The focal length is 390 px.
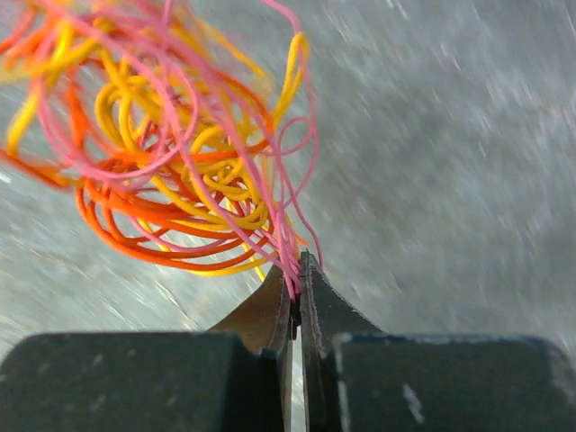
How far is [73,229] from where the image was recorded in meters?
0.236

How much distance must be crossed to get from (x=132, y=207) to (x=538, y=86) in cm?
19.5

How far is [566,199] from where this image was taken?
184mm

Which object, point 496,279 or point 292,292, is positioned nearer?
point 292,292

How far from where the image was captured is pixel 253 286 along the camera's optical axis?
0.214 m

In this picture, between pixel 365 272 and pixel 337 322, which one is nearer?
pixel 337 322

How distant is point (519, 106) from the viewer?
0.189m

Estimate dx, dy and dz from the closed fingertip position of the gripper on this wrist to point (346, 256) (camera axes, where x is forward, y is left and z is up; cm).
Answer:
(5.5, -2.7, -0.3)

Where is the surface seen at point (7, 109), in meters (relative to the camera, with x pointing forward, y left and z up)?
(0.247, 0.175, 0.067)

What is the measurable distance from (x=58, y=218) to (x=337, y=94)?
0.593ft

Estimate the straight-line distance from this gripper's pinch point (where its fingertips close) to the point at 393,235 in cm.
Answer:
7.2

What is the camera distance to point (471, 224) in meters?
0.192

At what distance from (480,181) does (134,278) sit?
196mm

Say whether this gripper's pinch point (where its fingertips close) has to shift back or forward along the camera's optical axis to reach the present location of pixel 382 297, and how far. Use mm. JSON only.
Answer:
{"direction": "forward", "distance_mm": 51}

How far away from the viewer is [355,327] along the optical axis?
8.0 centimetres

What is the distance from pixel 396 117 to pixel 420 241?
0.066 m

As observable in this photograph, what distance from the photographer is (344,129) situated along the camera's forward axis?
0.676 ft

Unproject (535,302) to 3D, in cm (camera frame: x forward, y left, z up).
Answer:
(18.5, -12.1, -4.3)

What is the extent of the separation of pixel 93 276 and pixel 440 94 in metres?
0.220

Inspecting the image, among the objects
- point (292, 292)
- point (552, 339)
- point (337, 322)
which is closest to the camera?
point (337, 322)

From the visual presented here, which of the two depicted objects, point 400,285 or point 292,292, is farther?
point 400,285

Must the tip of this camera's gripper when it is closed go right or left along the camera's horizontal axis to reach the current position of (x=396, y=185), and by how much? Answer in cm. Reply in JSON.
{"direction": "right", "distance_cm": 5.3}

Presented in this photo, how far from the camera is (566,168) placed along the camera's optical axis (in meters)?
0.184

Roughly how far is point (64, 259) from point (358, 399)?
0.250 meters

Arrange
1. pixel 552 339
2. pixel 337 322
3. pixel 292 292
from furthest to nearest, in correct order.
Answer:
pixel 552 339 → pixel 292 292 → pixel 337 322

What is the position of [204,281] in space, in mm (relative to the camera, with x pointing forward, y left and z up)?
(219, 46, -37)

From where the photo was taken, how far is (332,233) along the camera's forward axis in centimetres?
20.6
